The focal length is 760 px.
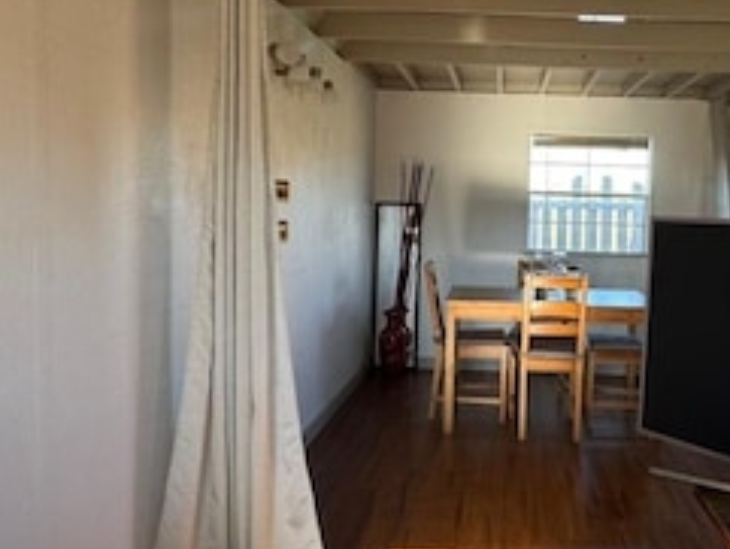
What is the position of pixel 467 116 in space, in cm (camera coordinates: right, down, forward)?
(97, -143, 675)

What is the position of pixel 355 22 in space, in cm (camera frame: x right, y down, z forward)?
(-1, -149, 455)

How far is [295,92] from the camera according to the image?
410 centimetres

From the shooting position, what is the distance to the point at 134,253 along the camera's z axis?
243 centimetres

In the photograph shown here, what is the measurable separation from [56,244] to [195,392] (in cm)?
75

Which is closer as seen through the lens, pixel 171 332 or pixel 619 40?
pixel 171 332

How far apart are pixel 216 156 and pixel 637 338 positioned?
11.5 ft

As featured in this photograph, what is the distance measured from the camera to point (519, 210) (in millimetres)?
6707

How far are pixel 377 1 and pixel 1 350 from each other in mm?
2589

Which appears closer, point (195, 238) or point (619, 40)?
point (195, 238)

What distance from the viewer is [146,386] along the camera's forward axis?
8.38ft

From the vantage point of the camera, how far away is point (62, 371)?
2067 millimetres

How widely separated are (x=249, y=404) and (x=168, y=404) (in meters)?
0.31

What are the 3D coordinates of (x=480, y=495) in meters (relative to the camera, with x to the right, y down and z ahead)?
(0.59, 1.08, 3.69)

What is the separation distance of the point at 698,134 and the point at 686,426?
5.43m

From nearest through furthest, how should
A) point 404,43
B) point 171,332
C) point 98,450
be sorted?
point 98,450 → point 171,332 → point 404,43

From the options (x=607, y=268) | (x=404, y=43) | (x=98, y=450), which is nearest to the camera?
(x=98, y=450)

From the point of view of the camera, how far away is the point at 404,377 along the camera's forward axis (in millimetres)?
6359

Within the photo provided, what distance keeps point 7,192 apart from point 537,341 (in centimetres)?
363

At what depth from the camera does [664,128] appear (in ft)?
21.2

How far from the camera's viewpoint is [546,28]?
4197mm

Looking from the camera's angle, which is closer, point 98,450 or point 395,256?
point 98,450

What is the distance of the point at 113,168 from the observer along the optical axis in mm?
2273
